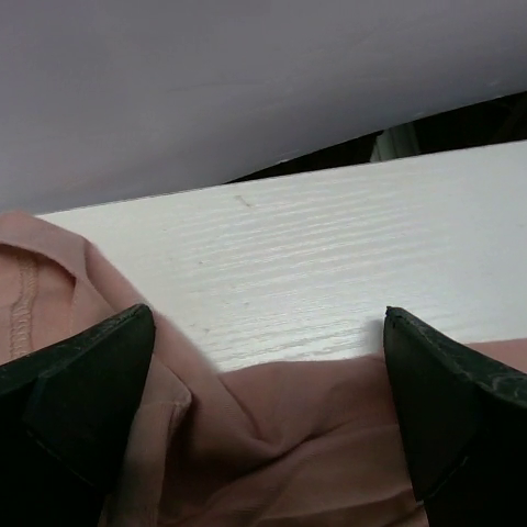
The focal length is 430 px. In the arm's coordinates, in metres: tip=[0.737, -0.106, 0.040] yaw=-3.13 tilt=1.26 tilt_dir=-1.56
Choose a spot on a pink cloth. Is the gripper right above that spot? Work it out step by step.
Pink cloth: pixel (281, 444)
Where the gripper would land: (267, 325)
Gap right in the image ≈ 0.006 m
Gap up in the image ≈ -0.041 m
Image right, in the arm's axes = (cos(yaw), sin(yaw)) = (cos(-3.13), sin(-3.13)) = (-1.000, -0.012)
Image up, in the arm's axes = (-sin(yaw), cos(yaw)) = (0.012, -1.000)
Move = gap right * image right + gap up * image up = 0.006 * (-1.000, -0.012) + (-0.041) * (0.012, -1.000) = (-0.006, 0.041) m
New position = tip + move = (0.737, -0.106) + (-0.006, 0.041) = (0.731, -0.065) m
Length of the move = sqrt((-0.006)^2 + 0.041^2) = 0.041 m
Lined up (within 0.02 m)? 0.041 >= 0.02, so no
